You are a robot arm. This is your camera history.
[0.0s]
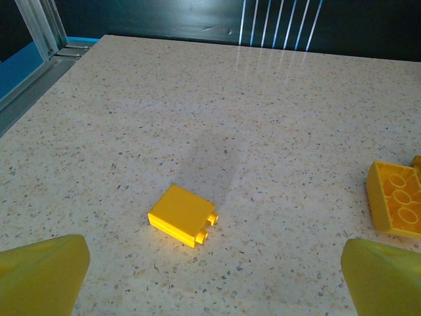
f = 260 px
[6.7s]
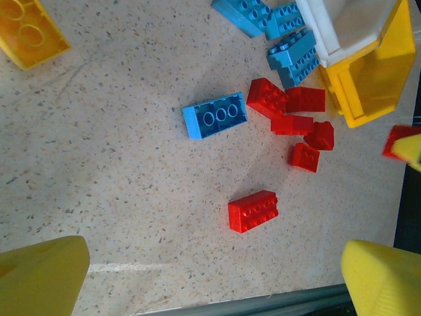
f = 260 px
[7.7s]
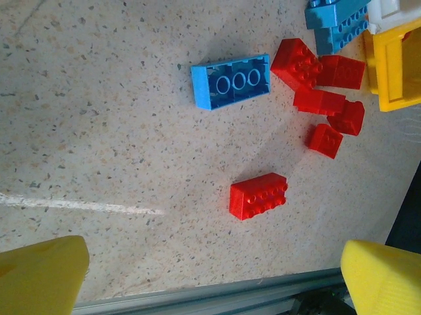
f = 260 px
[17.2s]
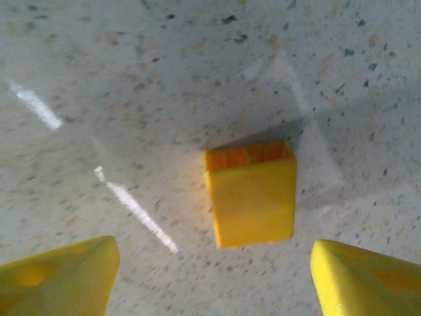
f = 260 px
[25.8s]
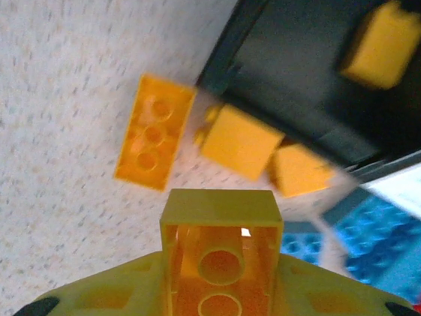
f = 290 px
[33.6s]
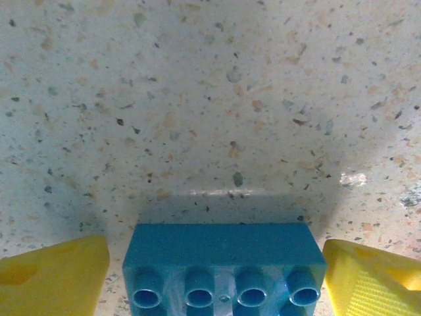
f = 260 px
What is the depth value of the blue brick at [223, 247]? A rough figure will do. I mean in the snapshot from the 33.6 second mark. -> 8 cm
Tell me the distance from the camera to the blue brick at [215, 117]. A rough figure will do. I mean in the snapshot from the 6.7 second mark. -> 25 cm
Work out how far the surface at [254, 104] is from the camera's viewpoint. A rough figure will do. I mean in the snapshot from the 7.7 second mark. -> 24 cm
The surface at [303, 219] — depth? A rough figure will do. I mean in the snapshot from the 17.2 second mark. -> 12 cm
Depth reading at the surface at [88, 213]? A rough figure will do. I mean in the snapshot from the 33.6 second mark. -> 9 cm
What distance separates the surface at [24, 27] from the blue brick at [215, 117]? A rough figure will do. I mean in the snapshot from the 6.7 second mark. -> 16 cm
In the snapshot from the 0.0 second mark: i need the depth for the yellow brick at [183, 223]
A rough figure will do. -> 18 cm
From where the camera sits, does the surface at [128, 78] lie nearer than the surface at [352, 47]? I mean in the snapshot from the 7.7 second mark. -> yes
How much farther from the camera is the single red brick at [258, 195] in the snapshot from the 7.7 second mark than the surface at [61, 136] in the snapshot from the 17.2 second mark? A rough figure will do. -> 16 cm
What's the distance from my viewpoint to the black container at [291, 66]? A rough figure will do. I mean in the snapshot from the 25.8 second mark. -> 19 cm
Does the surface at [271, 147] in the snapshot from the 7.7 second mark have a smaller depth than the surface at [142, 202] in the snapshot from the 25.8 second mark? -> no
